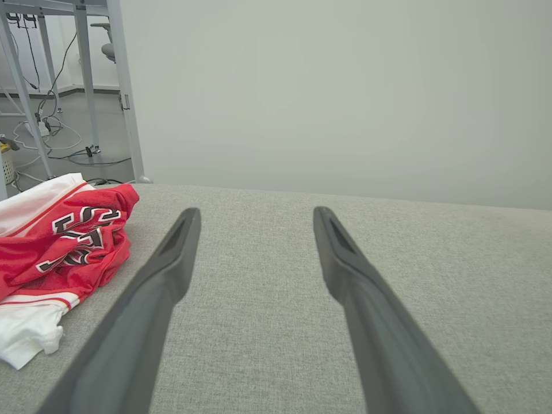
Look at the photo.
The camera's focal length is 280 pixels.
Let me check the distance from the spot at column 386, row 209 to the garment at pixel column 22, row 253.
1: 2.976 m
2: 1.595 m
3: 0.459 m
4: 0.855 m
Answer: 3
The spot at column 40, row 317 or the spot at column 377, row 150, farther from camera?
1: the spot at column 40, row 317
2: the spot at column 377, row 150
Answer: 2
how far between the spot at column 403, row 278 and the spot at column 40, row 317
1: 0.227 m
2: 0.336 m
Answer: 2
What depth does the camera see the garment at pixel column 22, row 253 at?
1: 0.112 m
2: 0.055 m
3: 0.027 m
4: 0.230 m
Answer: 4
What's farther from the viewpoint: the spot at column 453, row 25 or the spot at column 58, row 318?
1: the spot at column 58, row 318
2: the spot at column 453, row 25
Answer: 2
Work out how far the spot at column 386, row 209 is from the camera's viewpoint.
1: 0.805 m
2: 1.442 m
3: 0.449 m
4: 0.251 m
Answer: 3
